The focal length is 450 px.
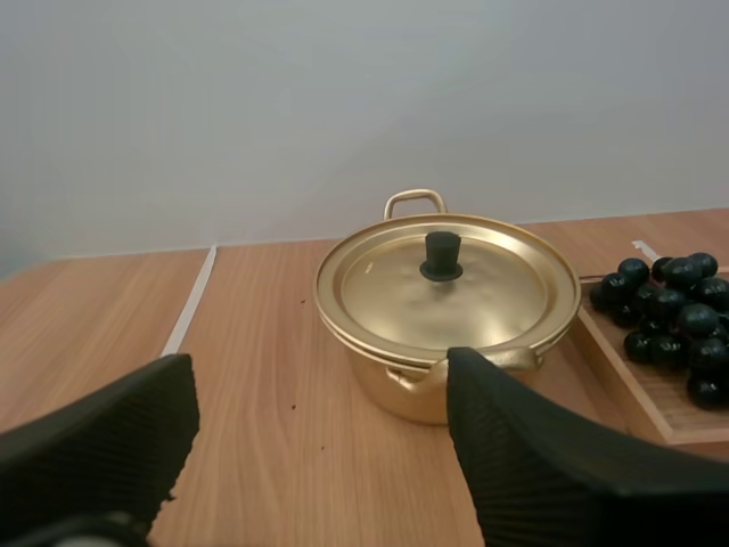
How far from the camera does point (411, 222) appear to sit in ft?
1.171

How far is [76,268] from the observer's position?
470mm

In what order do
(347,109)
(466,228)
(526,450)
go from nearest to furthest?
(526,450), (466,228), (347,109)

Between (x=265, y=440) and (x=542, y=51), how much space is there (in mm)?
410

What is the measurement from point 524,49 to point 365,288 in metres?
0.294

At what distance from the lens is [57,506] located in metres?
0.070

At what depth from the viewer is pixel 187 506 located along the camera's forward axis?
0.243 metres

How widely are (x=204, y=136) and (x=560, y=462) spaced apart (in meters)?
0.446

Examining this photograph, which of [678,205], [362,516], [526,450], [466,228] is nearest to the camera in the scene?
[526,450]

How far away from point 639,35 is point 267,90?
0.354 meters

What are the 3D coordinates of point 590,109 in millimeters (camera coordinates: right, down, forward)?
(221, -165, 446)

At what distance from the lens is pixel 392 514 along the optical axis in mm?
235

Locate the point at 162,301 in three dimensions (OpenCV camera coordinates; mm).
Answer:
(-196, 27, 412)

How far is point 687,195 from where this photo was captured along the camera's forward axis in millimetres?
505

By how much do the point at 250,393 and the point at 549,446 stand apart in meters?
0.277

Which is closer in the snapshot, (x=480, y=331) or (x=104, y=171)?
(x=480, y=331)

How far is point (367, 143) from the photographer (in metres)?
0.448

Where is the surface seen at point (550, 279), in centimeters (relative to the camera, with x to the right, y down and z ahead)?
(11.7, 0.5, 29.1)

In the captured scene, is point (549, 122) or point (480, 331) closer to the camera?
point (480, 331)

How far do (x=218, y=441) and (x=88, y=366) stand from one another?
142 millimetres

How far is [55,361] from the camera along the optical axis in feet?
1.137

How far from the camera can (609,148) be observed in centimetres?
46.9

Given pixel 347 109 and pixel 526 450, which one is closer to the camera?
pixel 526 450
